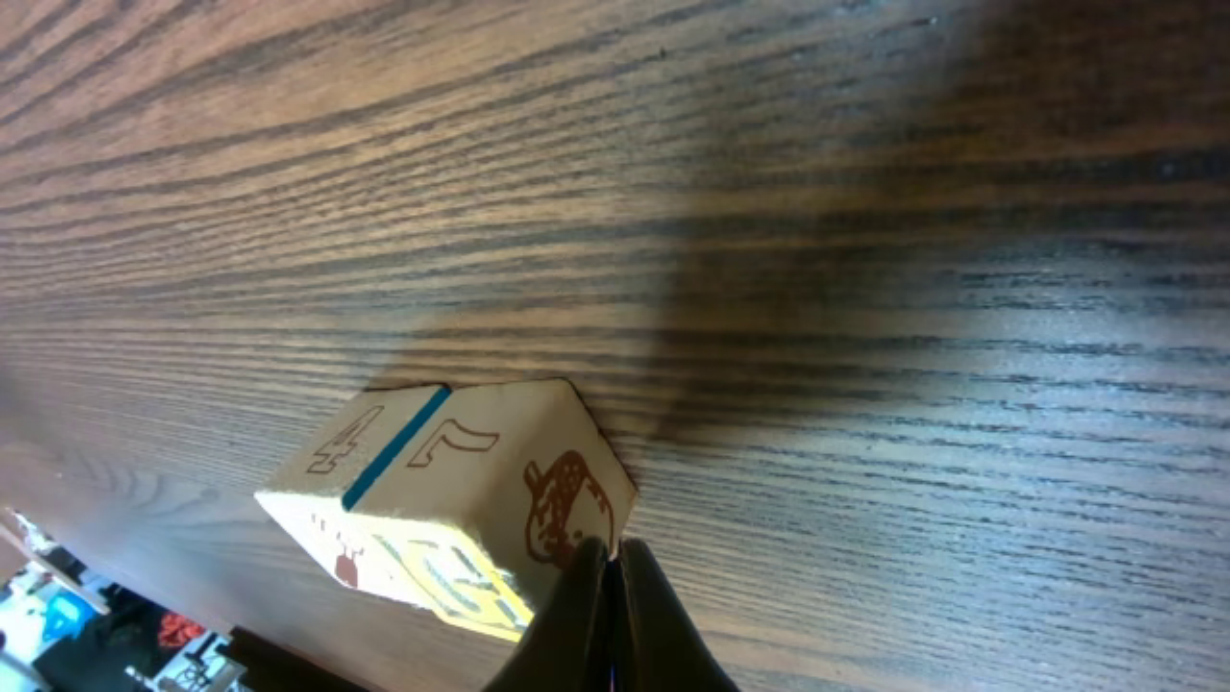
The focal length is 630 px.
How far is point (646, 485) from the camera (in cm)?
11.1
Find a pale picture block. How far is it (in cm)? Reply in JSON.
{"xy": [506, 483], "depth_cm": 8.8}
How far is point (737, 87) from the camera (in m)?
0.061
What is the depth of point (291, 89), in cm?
8.8
